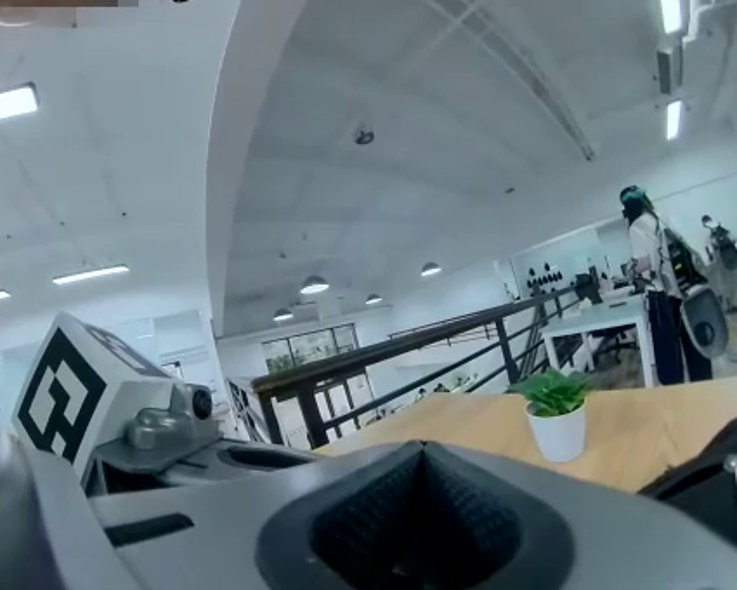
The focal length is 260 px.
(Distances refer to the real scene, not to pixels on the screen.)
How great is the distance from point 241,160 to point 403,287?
5044 millimetres

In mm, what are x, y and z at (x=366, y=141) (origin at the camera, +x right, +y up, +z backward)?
(-59, 1477, -2377)

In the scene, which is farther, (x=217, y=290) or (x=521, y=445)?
(x=217, y=290)

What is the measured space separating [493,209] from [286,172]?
14.452 feet

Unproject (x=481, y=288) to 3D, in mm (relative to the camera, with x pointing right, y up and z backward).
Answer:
(2443, 160, -5347)

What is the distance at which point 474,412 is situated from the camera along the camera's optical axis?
68.9 cm

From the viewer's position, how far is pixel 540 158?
4010mm

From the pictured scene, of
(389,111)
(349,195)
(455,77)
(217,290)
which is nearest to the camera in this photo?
(455,77)

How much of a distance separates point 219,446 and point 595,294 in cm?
361.9

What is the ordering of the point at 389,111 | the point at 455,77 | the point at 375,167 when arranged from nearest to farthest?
the point at 455,77, the point at 389,111, the point at 375,167

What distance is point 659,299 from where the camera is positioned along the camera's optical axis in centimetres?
110.6

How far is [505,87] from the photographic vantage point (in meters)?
2.510

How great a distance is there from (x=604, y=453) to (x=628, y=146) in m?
6.146

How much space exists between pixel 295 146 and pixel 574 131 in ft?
13.767

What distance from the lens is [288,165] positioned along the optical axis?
11.512ft

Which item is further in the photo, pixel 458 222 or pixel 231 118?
pixel 458 222

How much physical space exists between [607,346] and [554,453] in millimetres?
3431

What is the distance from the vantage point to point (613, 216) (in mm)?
3639

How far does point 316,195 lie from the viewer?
14.033ft

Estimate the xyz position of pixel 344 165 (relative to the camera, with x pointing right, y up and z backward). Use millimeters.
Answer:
(-401, 1903, -3747)

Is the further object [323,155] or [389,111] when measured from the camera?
[323,155]

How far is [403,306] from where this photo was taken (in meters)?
6.023

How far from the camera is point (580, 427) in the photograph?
0.992 ft
